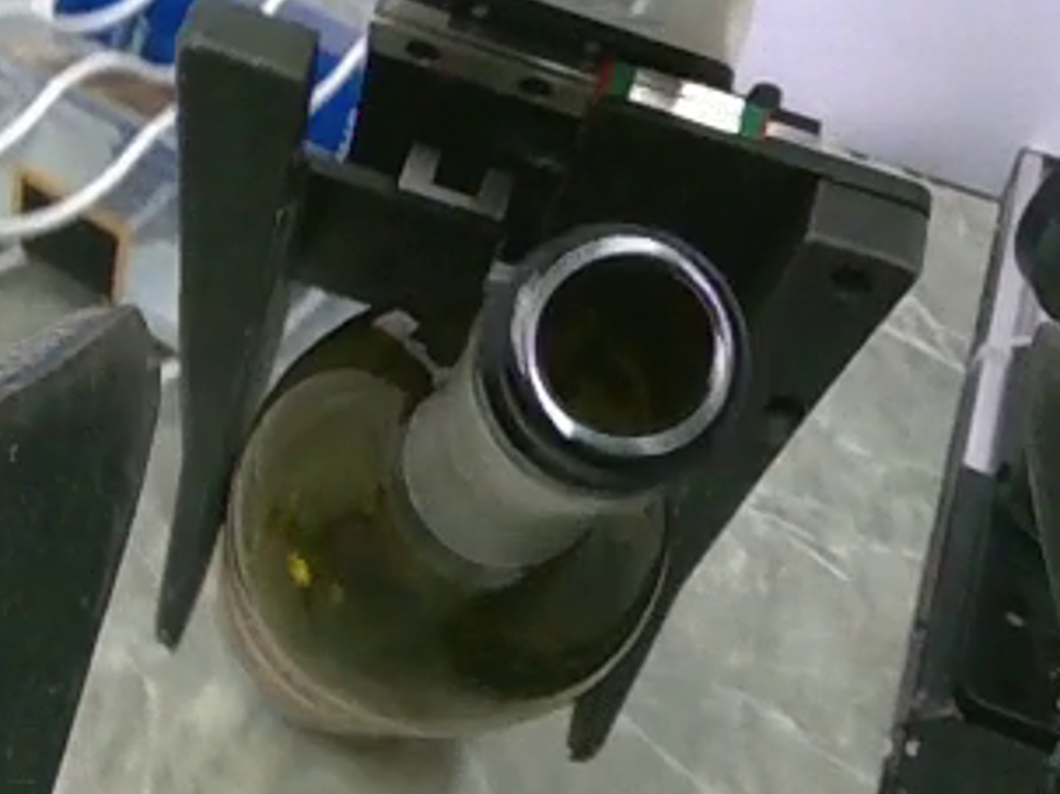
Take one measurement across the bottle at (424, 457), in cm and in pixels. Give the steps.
Actual span ≈ 7.2 cm
Opposite edges: (271, 396), (664, 553)
Apparent span = √((664 - 271)² + (553 - 396)²) = 423 px
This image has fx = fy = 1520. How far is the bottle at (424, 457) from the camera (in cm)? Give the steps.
Depth = focal length × actual span / apparent span = 1520 × 7.2 / 423 = 25.9 cm
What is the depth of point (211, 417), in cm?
26.8
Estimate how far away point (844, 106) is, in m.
0.796
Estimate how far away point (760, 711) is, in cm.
43.7
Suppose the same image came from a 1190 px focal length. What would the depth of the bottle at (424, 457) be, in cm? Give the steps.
Depth = focal length × actual span / apparent span = 1190 × 7.2 / 423 = 20.3 cm
